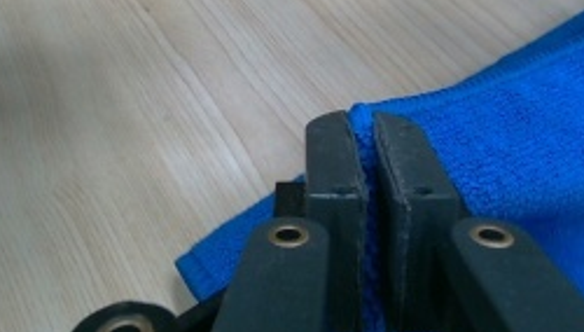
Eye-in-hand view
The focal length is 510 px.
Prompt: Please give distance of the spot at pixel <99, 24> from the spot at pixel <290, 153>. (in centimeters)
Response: 11.0 cm

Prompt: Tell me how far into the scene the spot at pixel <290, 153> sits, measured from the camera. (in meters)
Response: 0.196 m

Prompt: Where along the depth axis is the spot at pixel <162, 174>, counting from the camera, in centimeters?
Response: 19.0 cm

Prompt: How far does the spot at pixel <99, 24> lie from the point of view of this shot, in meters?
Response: 0.228 m

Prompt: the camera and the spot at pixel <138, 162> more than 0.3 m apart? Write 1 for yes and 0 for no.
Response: 0

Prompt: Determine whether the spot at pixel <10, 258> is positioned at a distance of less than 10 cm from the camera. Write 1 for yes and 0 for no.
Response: 0

